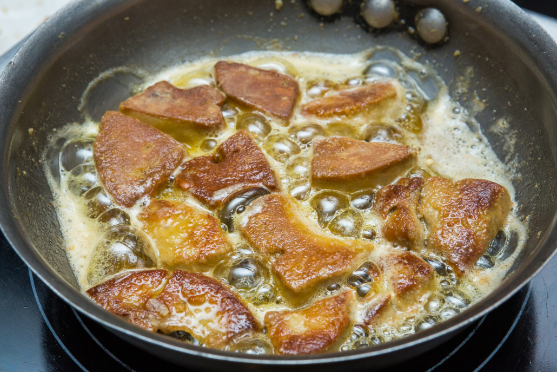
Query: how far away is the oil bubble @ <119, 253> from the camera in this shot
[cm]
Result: ~30.5 centimetres.
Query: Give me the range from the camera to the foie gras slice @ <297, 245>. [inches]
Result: ~11.7 inches.
